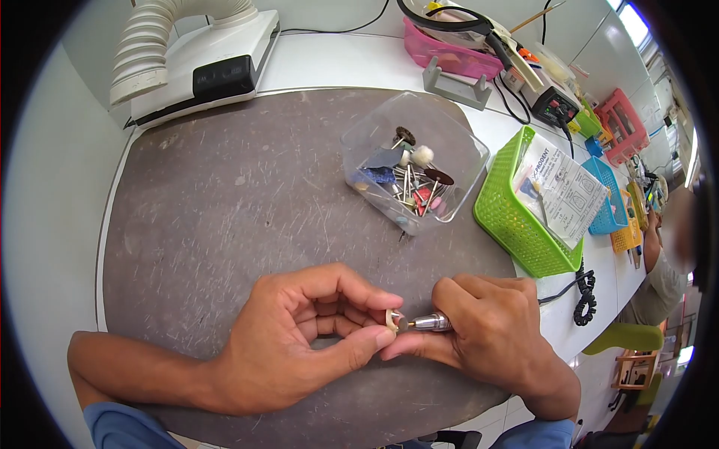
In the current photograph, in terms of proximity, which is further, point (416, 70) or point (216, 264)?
point (416, 70)

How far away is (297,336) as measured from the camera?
4.69 inches

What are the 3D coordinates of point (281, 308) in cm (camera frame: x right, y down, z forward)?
(-4.0, 4.0, 11.5)

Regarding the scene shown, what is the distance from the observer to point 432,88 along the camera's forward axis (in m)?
0.259

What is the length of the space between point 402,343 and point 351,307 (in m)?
0.042

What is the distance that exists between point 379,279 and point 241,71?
0.835 ft

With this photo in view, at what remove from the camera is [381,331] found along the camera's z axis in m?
0.124

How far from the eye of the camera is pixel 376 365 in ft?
0.554

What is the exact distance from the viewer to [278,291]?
0.117 metres

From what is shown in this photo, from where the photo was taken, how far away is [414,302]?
0.610ft

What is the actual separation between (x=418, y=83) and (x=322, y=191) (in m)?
0.227

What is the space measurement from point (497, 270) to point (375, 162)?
0.542 ft

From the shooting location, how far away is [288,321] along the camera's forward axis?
4.59 inches

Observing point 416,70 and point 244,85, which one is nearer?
point 244,85

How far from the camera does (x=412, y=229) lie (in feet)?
0.663

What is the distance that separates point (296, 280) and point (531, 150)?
25.4 centimetres

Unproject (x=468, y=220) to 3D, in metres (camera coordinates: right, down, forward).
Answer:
(0.114, -0.014, 0.214)

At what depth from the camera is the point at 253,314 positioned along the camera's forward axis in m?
0.111

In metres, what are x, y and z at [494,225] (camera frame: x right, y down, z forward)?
(0.136, -0.008, 0.199)

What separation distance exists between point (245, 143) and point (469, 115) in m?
0.301
